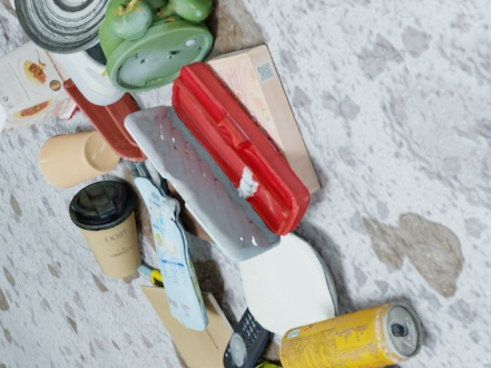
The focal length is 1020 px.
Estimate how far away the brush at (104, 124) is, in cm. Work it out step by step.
Edges: (69, 79), (139, 161)
True size across the view ≈ 13.5 cm
Apparent size = sqrt((139 - 69)^2 + (161 - 79)^2) = 108 px
Depth = focal length * true size / apparent size = 1020 * 13.5 / 108 = 127.5 cm
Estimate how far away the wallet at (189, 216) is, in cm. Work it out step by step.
Edges: (170, 182), (211, 244)
True size across the view ≈ 8.8 cm
Apparent size = sqrt((211 - 170)^2 + (244 - 182)^2) = 74 px
Depth = focal length * true size / apparent size = 1020 * 8.8 / 74 = 121.3 cm
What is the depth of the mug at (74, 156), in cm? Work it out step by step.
Edges: (40, 171), (109, 144)
True size across the view ≈ 10.2 cm
Apparent size = sqrt((109 - 40)^2 + (171 - 144)^2) = 74 px
Depth = focal length * true size / apparent size = 1020 * 10.2 / 74 = 140.6 cm
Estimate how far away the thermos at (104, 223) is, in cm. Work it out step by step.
Edges: (112, 179), (112, 278)
True size across the view ≈ 13.9 cm
Apparent size = 278 - 179 = 99 px
Depth = focal length * true size / apparent size = 1020 * 13.9 / 99 = 143.2 cm
